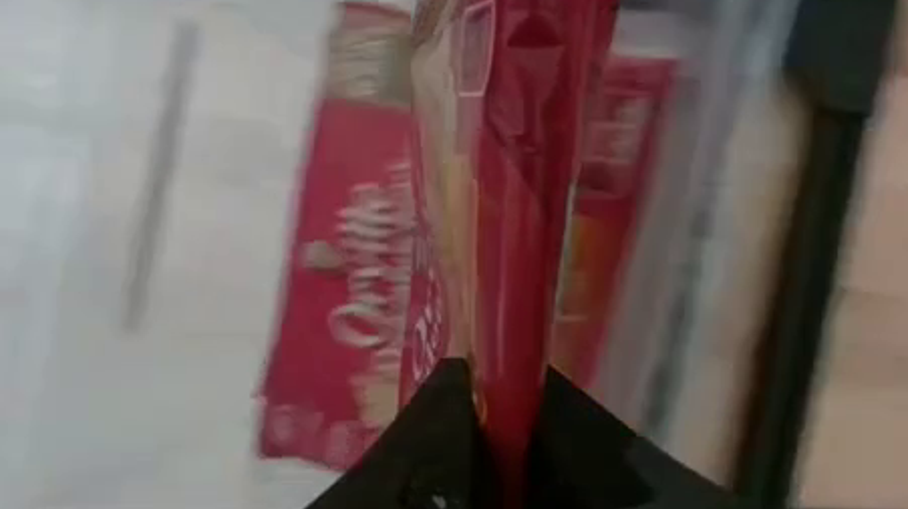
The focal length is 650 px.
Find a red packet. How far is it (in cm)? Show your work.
Pixel: (333, 377)
Edge pixels: (318, 464), (396, 10)
Size in the image = √((396 − 318)² + (464 − 10)²) = 461 px
True size ≈ 14.9 cm
Distance = focal length × true size ÷ size in the image = 650 × 14.9 ÷ 461 = 21.0 cm
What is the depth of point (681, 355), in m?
0.296
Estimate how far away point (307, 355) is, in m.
0.216
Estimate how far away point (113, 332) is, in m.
0.360
